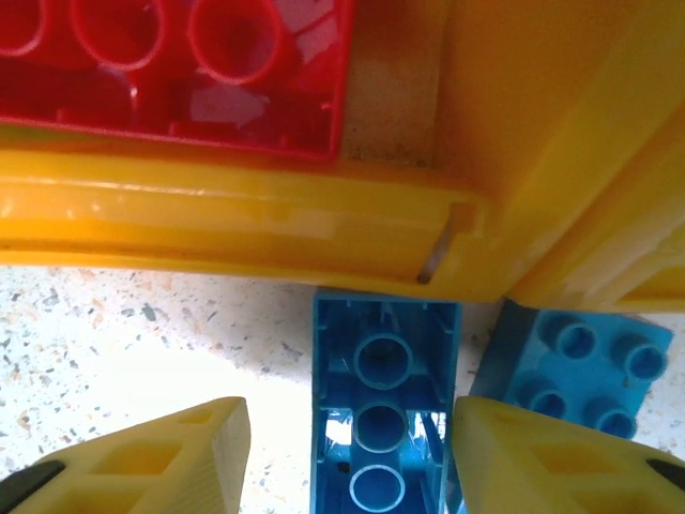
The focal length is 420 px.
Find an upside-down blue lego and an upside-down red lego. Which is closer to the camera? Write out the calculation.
Upside-down blue lego: pixel (385, 419), depth ≈ 9.4 cm
Upside-down red lego: pixel (172, 55), depth ≈ 6.3 cm
Comparison: 6.3 < 9.4
Closer: upside-down red lego
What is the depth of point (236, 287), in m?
0.11
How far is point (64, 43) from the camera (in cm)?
6.2
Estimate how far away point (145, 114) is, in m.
0.06
